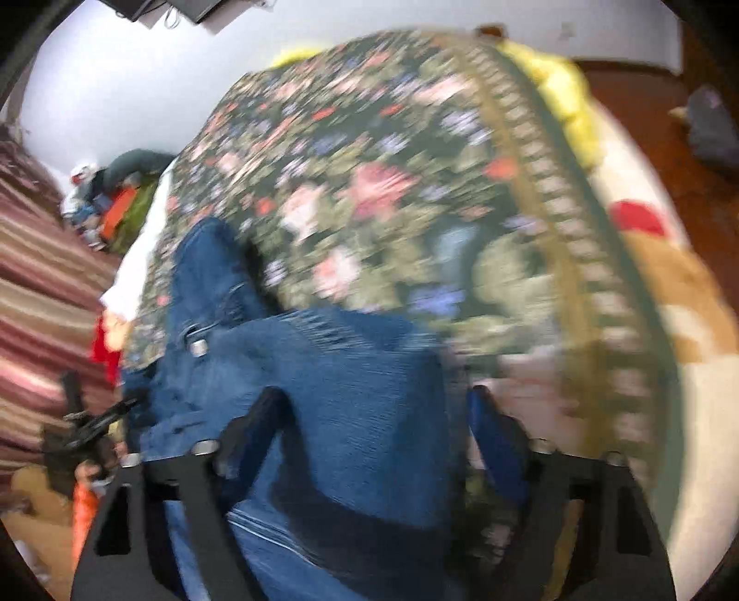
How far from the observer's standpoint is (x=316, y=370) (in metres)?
0.115

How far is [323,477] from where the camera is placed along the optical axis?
0.091 meters

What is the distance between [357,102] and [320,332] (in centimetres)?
26.4

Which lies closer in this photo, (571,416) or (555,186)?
(571,416)

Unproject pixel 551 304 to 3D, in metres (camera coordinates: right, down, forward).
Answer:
(0.077, -0.003, 0.106)

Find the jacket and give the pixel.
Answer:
[360, 370]

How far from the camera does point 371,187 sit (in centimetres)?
18.5

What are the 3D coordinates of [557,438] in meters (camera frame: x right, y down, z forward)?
(0.074, 0.051, 0.088)

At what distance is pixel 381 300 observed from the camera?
0.162 m

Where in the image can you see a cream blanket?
(669, 286)

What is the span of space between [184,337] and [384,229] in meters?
0.250

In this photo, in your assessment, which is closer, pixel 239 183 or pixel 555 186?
pixel 555 186

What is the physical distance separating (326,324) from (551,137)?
0.673ft

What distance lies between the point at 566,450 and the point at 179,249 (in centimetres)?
30.4

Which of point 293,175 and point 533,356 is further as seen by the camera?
point 293,175

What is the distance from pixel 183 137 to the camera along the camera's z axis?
1098mm

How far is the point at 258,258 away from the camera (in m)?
0.230

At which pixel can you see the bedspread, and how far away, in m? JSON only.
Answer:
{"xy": [392, 185], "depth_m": 0.178}

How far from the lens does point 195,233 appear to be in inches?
7.89

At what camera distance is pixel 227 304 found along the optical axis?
188 mm
